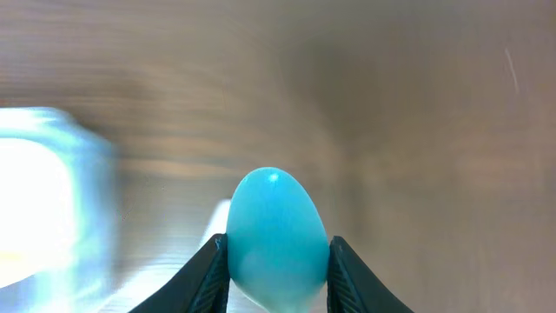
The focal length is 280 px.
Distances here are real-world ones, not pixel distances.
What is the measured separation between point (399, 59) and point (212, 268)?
0.344 meters

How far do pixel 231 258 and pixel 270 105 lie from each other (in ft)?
0.827

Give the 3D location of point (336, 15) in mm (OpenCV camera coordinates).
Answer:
(75, -172, 344)

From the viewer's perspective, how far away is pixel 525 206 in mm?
313

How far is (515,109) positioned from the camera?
32.9 centimetres

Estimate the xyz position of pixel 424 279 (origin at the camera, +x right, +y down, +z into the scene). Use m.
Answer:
(0.159, 0.133, 0.299)

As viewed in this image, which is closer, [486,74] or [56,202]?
[56,202]

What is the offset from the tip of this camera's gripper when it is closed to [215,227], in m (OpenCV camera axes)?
(-0.064, 0.043, 0.209)

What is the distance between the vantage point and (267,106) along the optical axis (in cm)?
32.5

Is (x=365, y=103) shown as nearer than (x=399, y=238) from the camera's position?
No

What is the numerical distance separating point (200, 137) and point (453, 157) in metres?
0.289

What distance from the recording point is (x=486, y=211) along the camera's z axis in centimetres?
31.1

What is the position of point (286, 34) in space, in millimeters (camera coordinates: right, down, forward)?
(13, -146, 339)

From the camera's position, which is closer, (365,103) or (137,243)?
(137,243)

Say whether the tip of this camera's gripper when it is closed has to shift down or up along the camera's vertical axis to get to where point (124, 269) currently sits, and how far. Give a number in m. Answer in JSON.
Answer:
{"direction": "down", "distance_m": 0.085}

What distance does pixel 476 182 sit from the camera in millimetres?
316

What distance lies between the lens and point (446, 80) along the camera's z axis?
0.334m

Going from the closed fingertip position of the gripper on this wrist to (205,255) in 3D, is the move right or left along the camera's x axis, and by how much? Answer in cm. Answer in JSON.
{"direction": "left", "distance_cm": 1.8}

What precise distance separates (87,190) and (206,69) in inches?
7.45

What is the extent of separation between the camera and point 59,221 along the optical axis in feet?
0.988

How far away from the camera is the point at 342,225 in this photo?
1.006ft

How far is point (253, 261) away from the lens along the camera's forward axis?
8.6 cm

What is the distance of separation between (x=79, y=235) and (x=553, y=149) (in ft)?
1.771

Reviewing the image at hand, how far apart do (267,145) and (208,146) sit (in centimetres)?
6.6

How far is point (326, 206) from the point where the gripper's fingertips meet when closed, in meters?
0.223
